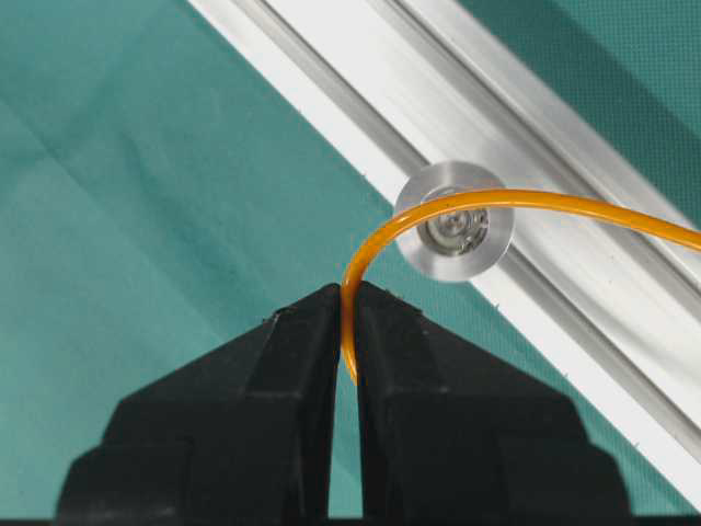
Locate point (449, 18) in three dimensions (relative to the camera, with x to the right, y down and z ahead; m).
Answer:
(0.031, -0.077, 0.214)

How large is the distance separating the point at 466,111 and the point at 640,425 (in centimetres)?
11.1

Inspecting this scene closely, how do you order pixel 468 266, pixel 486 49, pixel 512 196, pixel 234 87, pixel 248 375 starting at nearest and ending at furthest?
pixel 248 375
pixel 512 196
pixel 468 266
pixel 486 49
pixel 234 87

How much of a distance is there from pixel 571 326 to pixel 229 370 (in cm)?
15.6

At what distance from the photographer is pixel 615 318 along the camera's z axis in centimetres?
21.6

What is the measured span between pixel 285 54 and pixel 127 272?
0.12m

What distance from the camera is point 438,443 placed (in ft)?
0.24

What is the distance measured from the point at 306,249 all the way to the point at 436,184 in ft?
0.29

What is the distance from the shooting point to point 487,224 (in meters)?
0.19

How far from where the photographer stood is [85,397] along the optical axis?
0.996 ft

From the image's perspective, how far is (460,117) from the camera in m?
0.22

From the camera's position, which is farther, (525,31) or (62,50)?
(62,50)

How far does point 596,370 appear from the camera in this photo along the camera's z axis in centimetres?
22.1

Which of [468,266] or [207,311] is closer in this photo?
[468,266]

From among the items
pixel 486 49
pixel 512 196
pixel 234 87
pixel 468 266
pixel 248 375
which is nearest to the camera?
pixel 248 375

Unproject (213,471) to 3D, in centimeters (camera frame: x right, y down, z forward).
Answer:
(-1.3, 1.9, 6.9)

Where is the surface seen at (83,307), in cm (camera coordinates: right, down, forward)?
(-10.9, 1.4, 29.6)

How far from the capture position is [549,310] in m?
0.22

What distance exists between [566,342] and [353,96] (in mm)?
103

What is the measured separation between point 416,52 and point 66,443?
222 millimetres

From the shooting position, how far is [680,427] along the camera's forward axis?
21.7cm

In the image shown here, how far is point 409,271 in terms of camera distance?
0.26m

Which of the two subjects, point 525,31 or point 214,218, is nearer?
point 525,31
